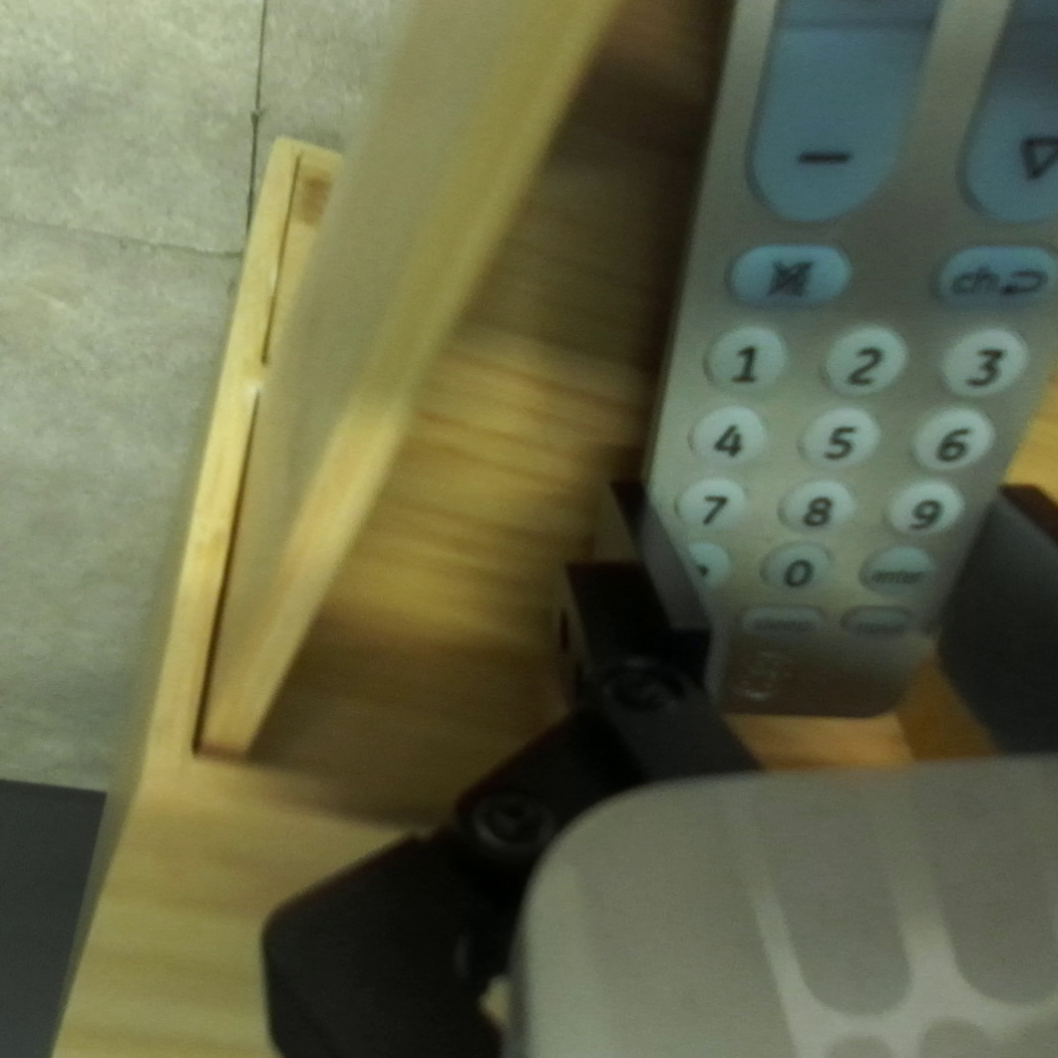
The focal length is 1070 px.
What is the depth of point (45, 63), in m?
0.230
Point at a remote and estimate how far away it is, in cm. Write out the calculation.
Position in the image: (841, 400)
Opposite edges: (682, 284), (1056, 358)
Span in the image = √((1056 − 682)² + (358 − 284)²) = 381 px
Real span ≈ 4.7 cm
Distance from the camera = focal length × real span / span in the image = 1070 × 4.7 / 381 = 13.2 cm
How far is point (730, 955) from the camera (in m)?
0.069
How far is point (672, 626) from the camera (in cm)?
12.0
